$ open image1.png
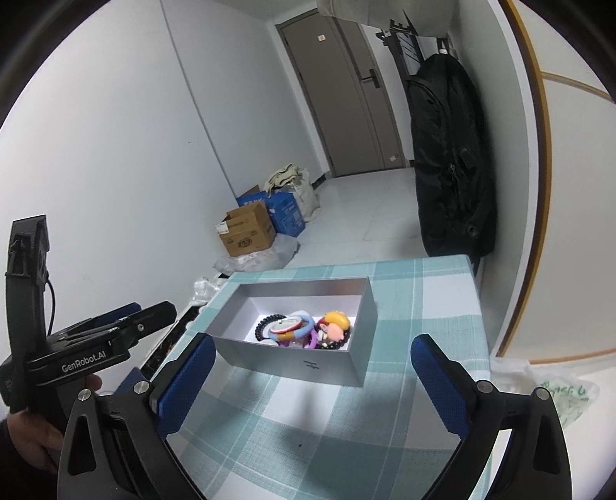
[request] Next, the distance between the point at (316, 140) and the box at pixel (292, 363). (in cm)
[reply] 256.4 cm
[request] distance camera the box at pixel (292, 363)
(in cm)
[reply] 20.9 cm
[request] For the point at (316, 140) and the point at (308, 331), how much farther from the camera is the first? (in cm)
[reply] 216.1 cm
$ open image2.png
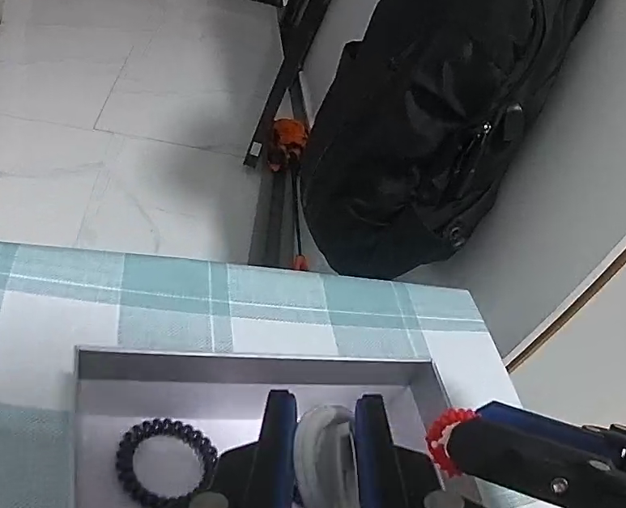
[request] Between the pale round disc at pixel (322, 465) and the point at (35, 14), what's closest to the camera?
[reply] the pale round disc at pixel (322, 465)
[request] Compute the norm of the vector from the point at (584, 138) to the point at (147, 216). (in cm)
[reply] 78.7 cm
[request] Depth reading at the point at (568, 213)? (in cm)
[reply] 43.2 cm
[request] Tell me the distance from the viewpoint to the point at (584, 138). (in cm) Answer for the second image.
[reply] 42.2 cm
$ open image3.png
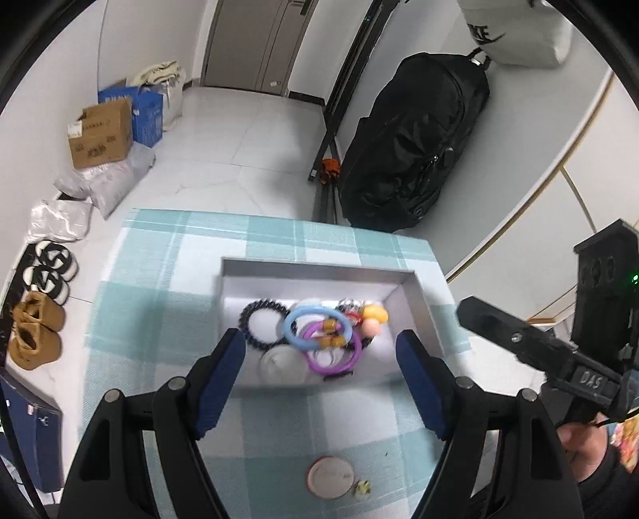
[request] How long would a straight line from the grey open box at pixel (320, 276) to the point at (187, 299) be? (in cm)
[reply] 12.6 cm
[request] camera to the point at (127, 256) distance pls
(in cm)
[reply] 20.3 cm
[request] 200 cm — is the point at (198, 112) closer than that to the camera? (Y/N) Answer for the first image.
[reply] Y
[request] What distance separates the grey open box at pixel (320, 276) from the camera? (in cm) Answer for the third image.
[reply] 21.5 cm
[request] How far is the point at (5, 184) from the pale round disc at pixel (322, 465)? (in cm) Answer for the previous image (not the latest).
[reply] 98.2 cm
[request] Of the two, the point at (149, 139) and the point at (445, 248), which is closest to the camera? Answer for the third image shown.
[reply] the point at (445, 248)
